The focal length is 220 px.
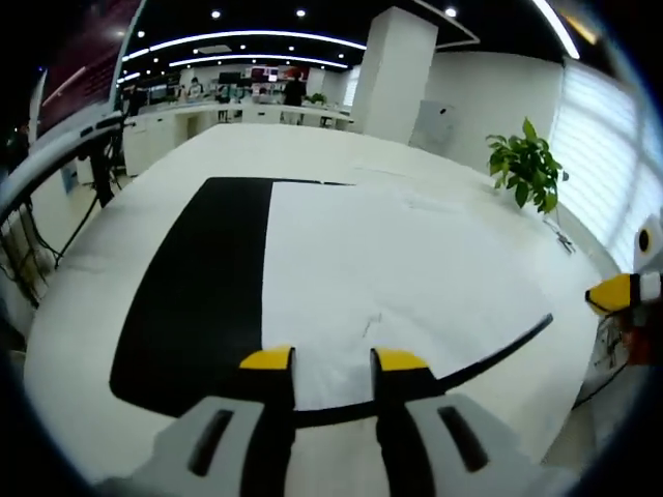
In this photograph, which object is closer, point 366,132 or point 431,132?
point 366,132

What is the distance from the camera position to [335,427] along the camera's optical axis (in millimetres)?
90

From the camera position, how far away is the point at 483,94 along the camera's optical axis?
73.75 inches

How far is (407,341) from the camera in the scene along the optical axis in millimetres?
137

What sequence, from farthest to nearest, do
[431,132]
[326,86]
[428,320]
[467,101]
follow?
[326,86] → [431,132] → [467,101] → [428,320]

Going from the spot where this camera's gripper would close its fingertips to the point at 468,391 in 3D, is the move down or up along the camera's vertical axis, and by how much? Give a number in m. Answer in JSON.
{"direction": "down", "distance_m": 0.048}

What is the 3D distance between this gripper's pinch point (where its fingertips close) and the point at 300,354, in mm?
25

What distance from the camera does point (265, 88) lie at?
11.520ft

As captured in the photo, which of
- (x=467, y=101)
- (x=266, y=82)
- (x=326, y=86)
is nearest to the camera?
(x=467, y=101)

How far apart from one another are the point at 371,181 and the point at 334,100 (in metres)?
7.079

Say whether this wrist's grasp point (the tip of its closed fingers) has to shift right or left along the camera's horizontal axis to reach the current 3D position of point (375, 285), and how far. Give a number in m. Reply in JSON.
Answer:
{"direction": "right", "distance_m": 0.031}

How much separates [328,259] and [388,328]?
8.1cm

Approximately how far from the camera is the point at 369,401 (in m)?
0.105

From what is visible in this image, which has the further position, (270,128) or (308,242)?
(270,128)

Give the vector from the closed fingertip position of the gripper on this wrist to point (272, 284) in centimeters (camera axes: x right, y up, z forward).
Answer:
(-5.0, 3.1, 4.4)

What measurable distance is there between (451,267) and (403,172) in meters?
0.373

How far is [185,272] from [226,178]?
20.1 cm

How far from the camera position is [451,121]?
2.412 metres

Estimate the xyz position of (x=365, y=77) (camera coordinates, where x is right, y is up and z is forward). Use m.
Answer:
(0.419, 2.303, 2.244)

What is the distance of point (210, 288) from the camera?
0.472 feet

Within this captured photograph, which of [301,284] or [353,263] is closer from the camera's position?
[301,284]

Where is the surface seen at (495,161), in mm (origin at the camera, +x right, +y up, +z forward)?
(669, 362, 665)

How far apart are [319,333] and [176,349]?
9.7 cm

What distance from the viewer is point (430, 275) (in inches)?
7.71

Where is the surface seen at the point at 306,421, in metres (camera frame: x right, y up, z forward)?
(-0.015, -0.094, 0.090)

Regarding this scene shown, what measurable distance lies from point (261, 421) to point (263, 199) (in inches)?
9.83

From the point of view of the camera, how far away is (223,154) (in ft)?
1.285
